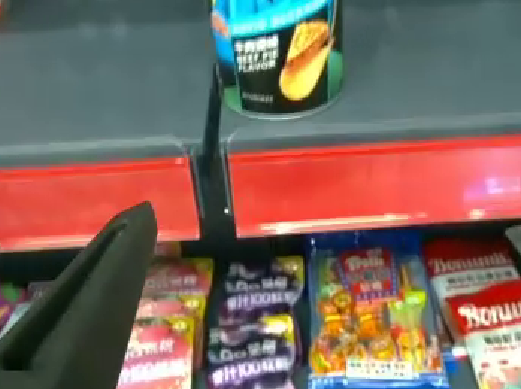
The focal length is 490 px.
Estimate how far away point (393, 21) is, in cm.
30.3
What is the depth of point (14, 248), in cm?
24.2
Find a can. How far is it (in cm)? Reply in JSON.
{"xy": [273, 3], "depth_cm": 20.0}
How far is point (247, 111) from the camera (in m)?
0.239
